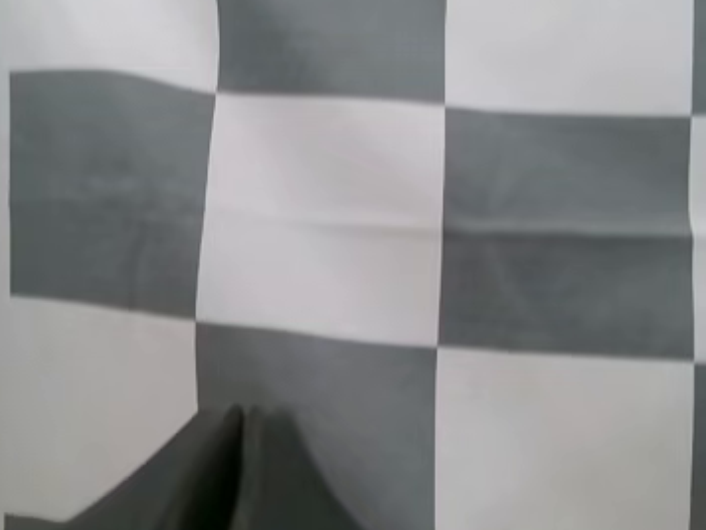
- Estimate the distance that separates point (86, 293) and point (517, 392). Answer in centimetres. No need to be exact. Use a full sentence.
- The distance from point (86, 293) to point (517, 392) is 29cm.
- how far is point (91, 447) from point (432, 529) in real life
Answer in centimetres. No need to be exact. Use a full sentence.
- The actual distance between point (432, 529) and point (91, 447) is close to 24cm.
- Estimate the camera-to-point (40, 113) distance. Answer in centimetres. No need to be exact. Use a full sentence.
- The distance between the lens and point (40, 113) is 52cm.
